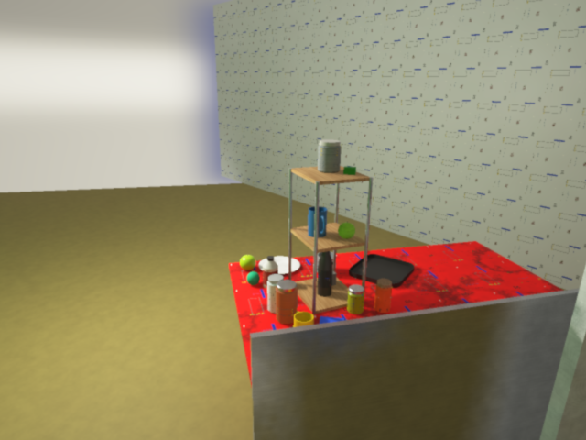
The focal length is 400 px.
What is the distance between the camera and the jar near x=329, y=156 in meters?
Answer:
Roughly 1.45 m
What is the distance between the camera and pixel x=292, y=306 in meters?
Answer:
Roughly 1.41 m
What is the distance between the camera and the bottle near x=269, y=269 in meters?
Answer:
Roughly 1.66 m
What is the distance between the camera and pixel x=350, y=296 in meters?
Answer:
Roughly 1.48 m
